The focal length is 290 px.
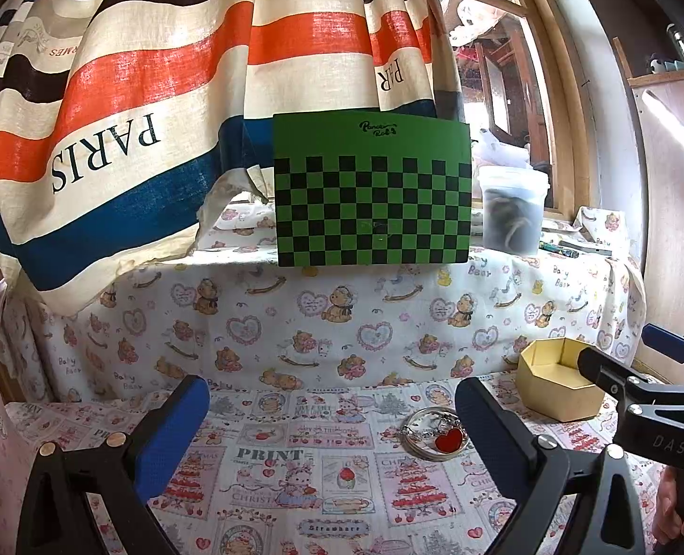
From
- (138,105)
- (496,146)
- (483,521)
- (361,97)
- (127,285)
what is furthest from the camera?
(496,146)

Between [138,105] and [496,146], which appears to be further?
[496,146]

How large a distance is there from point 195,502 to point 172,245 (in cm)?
24.7

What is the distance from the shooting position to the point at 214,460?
0.181m

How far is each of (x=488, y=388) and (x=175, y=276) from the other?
0.358 metres

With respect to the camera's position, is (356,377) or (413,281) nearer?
(413,281)

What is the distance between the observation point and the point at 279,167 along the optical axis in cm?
22.1

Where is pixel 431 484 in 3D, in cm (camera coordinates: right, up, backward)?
(6.8, -15.1, -16.7)

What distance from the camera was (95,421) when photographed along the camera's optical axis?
203 millimetres

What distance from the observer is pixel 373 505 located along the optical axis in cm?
15.2

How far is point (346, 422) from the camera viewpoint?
24.3 centimetres

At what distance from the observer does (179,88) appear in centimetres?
22.0

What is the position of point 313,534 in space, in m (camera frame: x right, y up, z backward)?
(-0.016, -0.158, -0.126)

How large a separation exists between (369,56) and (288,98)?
12.5cm

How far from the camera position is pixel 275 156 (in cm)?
21.8

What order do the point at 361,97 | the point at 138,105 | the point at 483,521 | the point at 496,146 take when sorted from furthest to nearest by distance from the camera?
the point at 496,146, the point at 361,97, the point at 138,105, the point at 483,521

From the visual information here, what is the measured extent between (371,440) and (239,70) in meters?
0.349

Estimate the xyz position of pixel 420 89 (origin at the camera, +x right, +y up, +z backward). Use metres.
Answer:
(0.097, 0.229, -0.289)

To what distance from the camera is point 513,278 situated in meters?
0.288

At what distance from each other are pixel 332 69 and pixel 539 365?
1.501ft

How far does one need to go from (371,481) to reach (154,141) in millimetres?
352

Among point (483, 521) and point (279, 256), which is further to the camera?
point (279, 256)

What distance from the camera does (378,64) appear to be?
0.338m
